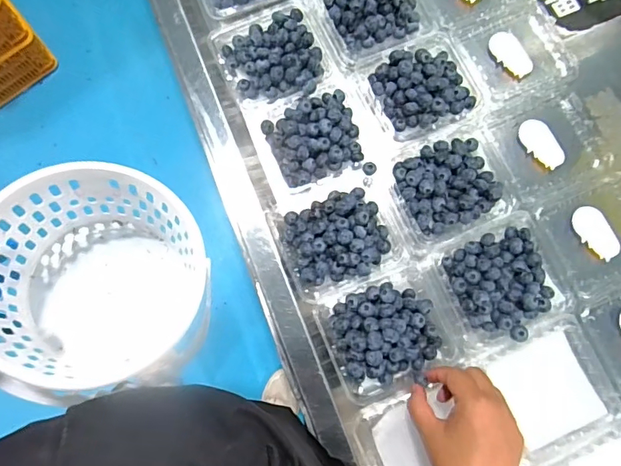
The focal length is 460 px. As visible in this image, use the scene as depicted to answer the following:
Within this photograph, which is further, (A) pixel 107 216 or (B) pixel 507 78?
(B) pixel 507 78

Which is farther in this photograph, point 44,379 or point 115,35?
point 115,35

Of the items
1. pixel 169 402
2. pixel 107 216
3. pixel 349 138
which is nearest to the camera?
pixel 169 402

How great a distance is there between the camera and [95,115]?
150.8 centimetres

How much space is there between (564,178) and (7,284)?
589 millimetres

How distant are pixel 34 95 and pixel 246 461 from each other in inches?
63.62

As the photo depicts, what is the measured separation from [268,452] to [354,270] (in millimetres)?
216

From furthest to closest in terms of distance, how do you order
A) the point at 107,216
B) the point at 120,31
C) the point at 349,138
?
the point at 120,31
the point at 349,138
the point at 107,216

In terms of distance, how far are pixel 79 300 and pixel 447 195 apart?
39.9 centimetres

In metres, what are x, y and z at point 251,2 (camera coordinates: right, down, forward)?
(-0.073, -0.286, 0.570)

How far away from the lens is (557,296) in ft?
1.613

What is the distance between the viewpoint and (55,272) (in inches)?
18.27

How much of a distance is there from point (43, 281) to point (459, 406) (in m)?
0.408

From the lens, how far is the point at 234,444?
12.45 inches

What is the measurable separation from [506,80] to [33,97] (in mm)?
1519

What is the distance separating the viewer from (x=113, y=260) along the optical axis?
1.564 ft

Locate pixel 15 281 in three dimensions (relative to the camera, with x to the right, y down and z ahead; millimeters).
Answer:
(-273, 45, 426)

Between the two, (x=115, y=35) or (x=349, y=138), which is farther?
(x=115, y=35)

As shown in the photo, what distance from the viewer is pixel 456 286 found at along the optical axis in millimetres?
484

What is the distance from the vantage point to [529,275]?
0.483 metres

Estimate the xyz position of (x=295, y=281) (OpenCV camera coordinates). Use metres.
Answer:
(-0.016, 0.052, 0.493)

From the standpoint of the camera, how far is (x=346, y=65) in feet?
1.809

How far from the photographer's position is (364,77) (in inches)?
21.52
